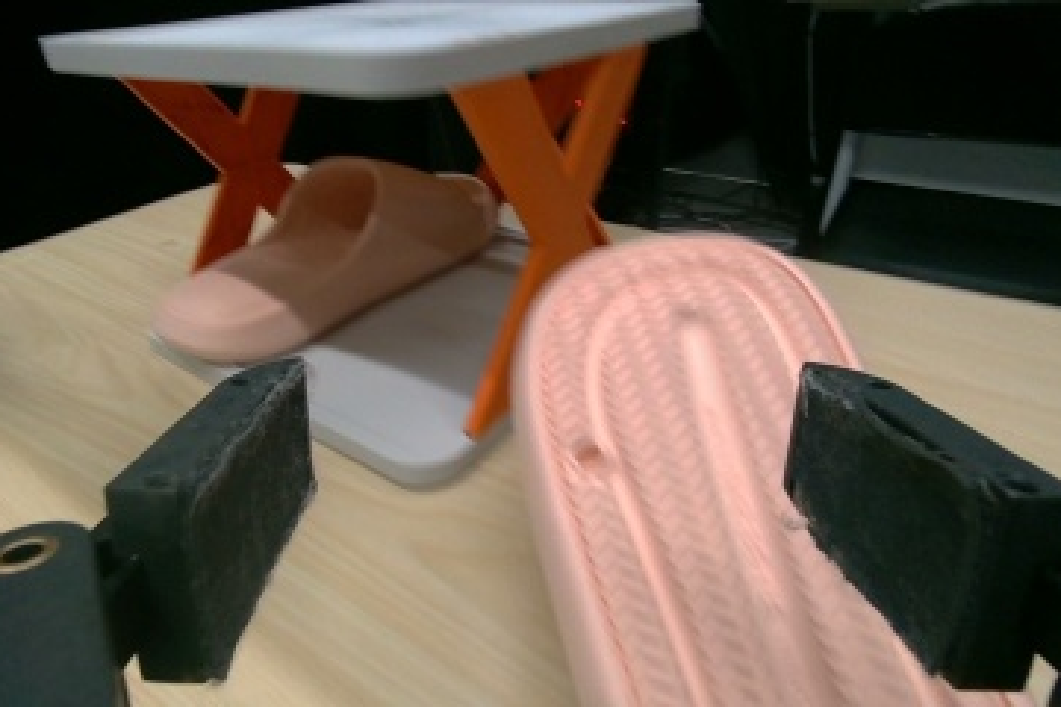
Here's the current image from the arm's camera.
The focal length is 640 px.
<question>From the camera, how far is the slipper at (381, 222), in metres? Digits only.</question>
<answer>0.39</answer>
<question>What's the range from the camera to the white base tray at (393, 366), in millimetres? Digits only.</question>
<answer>341</answer>
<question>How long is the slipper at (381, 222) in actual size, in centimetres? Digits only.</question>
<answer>23</answer>
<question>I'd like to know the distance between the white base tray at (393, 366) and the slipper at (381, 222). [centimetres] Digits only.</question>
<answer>10</answer>
